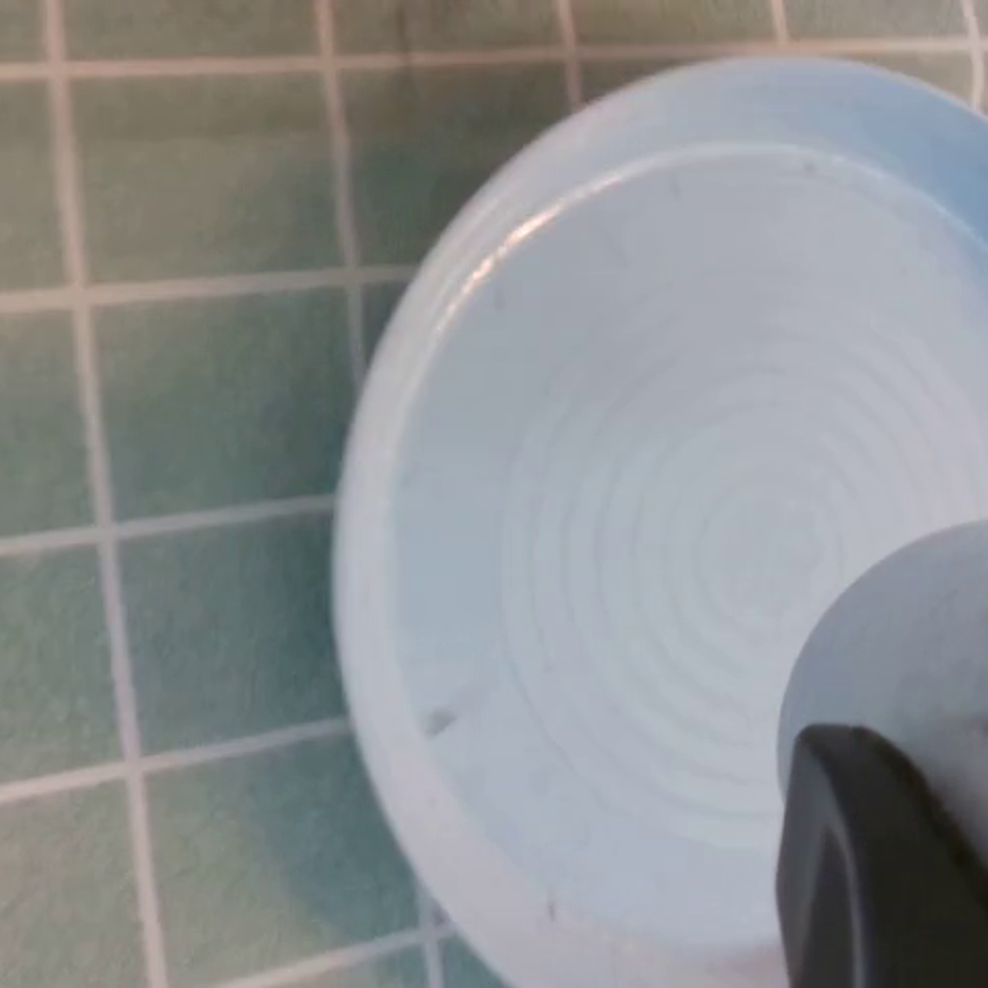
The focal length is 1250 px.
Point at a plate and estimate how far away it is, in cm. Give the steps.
Position in the image: (746, 338)
Opposite edges: (434, 893), (935, 92)
Size in the image = √((935 - 434)² + (893 - 92)²) = 945 px
Actual size ≈ 18.8 cm
Distance from the camera = focal length · actual size / size in the image = 1250 · 18.8 / 945 = 24.9 cm
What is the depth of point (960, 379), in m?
0.279
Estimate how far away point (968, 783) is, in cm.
10.3
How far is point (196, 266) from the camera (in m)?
0.238
